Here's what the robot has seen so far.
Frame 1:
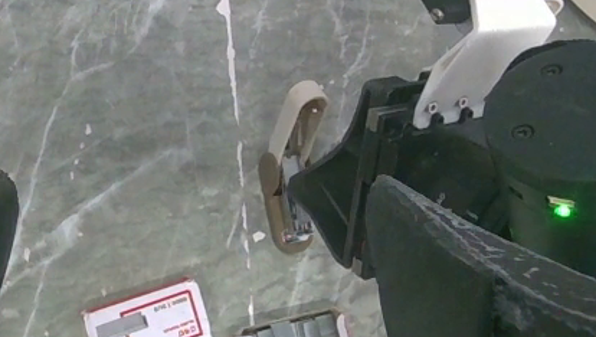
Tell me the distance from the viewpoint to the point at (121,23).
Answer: 396 mm.
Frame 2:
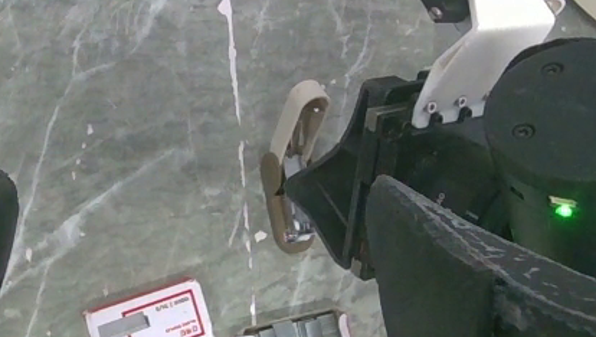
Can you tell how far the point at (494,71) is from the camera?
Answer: 287 mm.
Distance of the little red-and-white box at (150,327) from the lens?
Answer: 350 mm.
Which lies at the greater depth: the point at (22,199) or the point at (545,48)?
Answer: The point at (22,199).
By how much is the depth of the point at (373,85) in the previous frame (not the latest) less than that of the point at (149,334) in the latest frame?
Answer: 54 mm.
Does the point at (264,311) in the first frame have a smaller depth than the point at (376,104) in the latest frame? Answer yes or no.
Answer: No.
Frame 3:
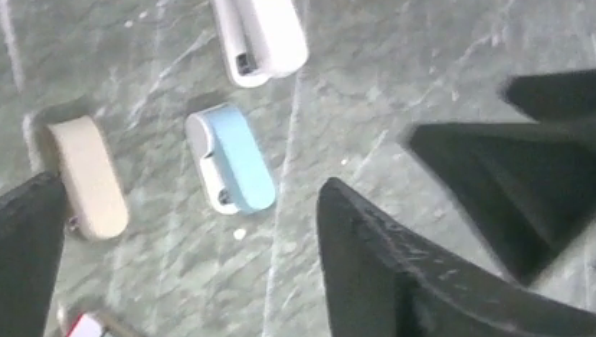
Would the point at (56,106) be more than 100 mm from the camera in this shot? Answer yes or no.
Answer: Yes.
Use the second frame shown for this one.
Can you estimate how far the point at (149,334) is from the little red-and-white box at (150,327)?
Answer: 4 mm.
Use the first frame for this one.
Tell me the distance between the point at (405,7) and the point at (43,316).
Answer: 360 mm.
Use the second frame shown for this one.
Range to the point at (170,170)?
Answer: 391 mm.
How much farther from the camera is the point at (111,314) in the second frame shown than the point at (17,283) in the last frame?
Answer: 233 mm.
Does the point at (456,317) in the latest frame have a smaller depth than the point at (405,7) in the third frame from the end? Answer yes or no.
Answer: Yes.
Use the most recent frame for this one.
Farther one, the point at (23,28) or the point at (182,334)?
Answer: The point at (182,334).
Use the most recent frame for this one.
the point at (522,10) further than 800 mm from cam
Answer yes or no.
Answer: No.
